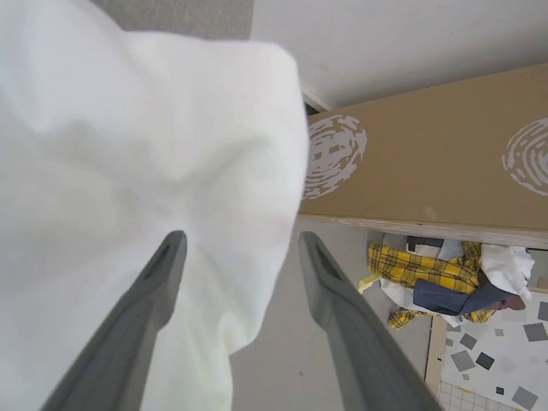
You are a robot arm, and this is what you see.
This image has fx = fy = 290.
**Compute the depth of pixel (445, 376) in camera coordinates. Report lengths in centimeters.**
I'd estimate 149.1 cm.

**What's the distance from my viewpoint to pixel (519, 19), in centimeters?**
Roughly 45.2 cm.

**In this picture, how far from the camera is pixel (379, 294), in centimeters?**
Approximately 124.1 cm.

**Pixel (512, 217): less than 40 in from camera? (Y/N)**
Y.

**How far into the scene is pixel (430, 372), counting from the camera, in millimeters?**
Maybe 1529 mm.

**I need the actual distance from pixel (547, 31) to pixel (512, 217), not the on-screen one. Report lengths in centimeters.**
About 29.1 cm, straight-line.

